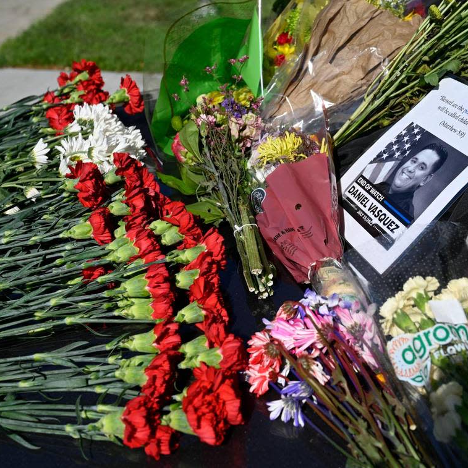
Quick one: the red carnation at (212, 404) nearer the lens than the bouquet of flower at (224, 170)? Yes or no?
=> Yes
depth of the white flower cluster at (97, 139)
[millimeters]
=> Approximately 1070 millimetres
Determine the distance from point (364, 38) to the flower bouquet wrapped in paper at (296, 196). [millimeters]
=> Approximately 293 millimetres
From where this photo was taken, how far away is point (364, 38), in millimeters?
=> Approximately 1121 millimetres
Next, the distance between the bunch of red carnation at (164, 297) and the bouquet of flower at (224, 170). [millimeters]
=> Approximately 247 millimetres
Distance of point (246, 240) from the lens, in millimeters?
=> Approximately 996 millimetres
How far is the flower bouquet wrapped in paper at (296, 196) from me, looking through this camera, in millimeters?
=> Approximately 979 millimetres
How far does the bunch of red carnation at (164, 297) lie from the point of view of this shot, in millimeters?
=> Approximately 864 millimetres
